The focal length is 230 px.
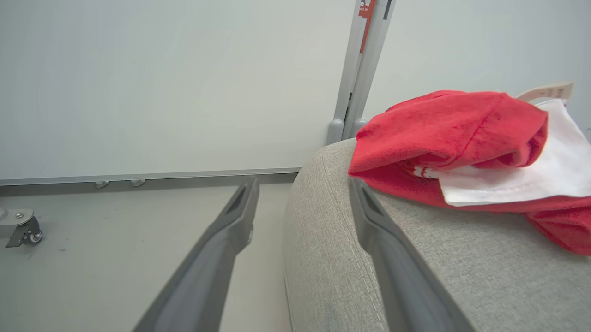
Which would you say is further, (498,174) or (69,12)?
(69,12)

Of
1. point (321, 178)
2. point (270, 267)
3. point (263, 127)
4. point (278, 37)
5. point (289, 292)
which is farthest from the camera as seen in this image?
point (263, 127)

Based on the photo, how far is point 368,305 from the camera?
17.2 centimetres

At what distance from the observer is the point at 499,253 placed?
0.560 feet

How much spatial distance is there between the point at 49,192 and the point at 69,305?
397mm

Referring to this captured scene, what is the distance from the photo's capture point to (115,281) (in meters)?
0.464

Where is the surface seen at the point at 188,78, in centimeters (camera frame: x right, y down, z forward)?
(-22.6, -18.6, 47.7)

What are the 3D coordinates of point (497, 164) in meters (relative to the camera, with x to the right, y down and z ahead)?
(0.154, 0.000, 0.166)

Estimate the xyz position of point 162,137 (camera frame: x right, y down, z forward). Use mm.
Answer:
(-326, -68, 551)

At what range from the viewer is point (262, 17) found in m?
0.433

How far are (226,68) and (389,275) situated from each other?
50.8 cm

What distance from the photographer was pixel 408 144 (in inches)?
7.17

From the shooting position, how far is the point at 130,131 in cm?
52.7

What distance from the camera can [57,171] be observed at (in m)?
0.557

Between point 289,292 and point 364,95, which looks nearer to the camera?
point 289,292

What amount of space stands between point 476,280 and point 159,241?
0.609 m

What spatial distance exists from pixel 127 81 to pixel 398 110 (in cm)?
52.2

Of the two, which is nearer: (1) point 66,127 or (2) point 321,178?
(2) point 321,178

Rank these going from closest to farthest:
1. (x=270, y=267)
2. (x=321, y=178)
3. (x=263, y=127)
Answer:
(x=321, y=178) < (x=270, y=267) < (x=263, y=127)

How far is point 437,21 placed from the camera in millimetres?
485

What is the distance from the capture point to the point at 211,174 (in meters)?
0.646

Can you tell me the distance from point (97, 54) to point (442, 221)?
0.619m

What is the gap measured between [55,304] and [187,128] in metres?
0.444
